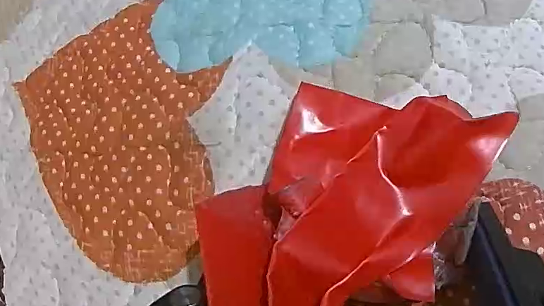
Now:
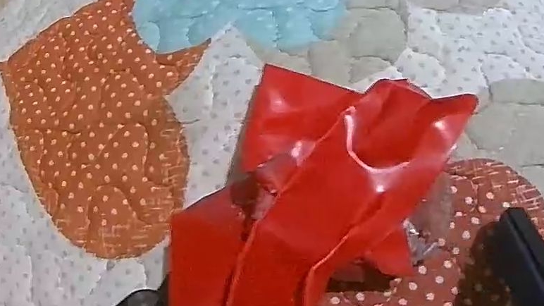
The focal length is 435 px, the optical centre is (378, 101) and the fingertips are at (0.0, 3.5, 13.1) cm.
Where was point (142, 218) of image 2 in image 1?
[168, 243]
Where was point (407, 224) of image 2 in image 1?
[434, 248]
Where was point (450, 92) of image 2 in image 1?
[482, 110]
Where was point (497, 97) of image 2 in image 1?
[525, 114]
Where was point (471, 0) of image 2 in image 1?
[497, 11]
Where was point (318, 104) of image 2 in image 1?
[351, 123]
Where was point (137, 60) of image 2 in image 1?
[157, 80]
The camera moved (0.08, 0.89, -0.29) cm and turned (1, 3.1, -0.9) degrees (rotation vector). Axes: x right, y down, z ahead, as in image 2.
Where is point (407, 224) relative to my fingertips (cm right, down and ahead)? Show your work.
In image 1: (434, 248)
Lens distortion: too large to triangulate
Depth ≈ 12.1 cm
Right of the camera = (x - centre x) × depth / focal length = (407 - 378) × 12.1 / 435 = 0.8 cm
Down from the camera = (y - centre y) × depth / focal length = (224 - 101) × 12.1 / 435 = 3.4 cm
Offset = (right, down, depth) - fingertips = (0.8, 3.4, 12.1) - (0.0, 3.5, 13.1) = (0.8, -0.1, -1.0) cm
Between the fingers? yes
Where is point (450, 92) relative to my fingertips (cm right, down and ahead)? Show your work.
In image 1: (482, 110)
Lens distortion: small
Corrected for the turn = (482, 110) rotated by (-1, -3.1, 0.9) degrees = (457, 119)
Disparity in y = 119 - 92 = 27 px
Pixels from centre = 119 - 101 = 18 px
Depth = (focal length × move down - pixels from centre × move ahead) / disparity = (435 × 0.89 - 18 × (-0.29)) / 27 = (387.15 - (-5.22)) / 27 = 392.37 / 27 = 14.5 cm
Right of the camera = (x - centre x) × depth / focal length = (450 - 378) × 14.5 / 435 = 2.4 cm
Down from the camera = (y - centre y) × depth / focal length = (92 - 101) × 14.5 / 435 = -0.3 cm
Offset = (right, down, depth) - fingertips = (2.4, -0.3, 14.5) - (0.0, 3.5, 13.1) = (2.4, -3.8, 1.4) cm
Between the fingers? no
